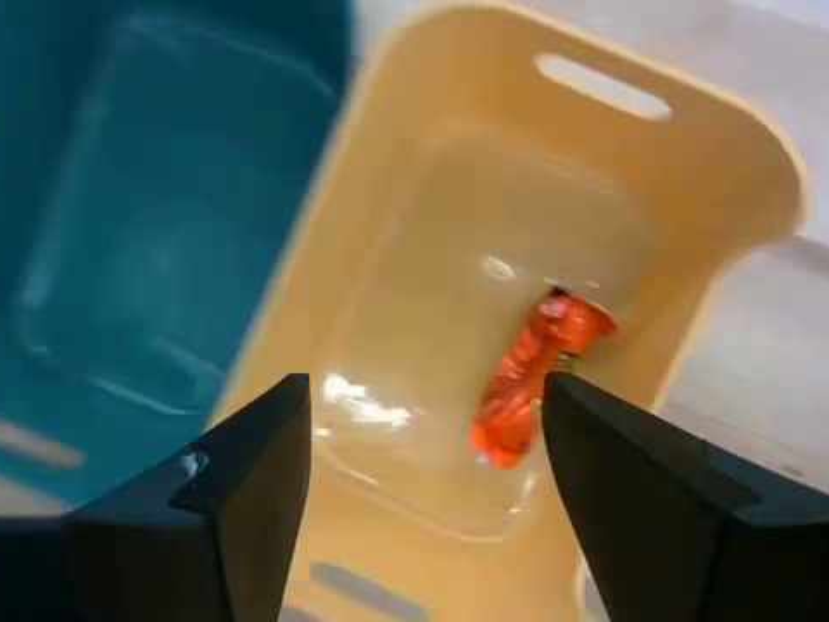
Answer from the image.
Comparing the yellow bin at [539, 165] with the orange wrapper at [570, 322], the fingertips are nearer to the orange wrapper.
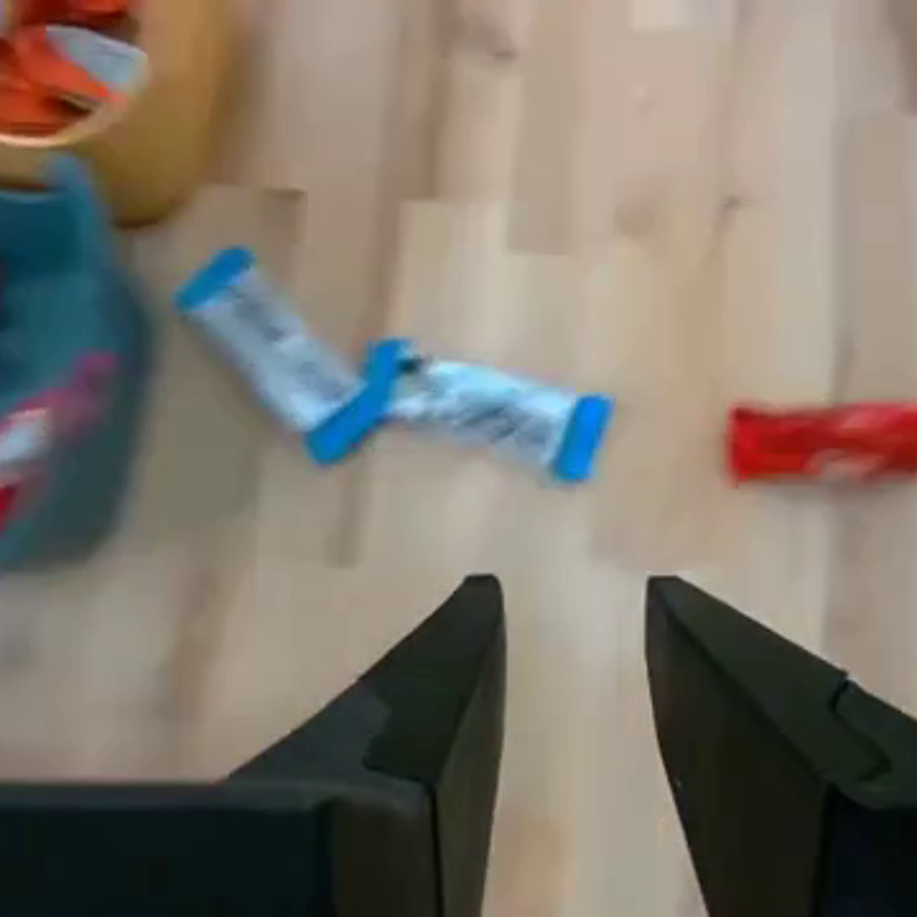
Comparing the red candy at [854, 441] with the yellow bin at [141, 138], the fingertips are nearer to the red candy.
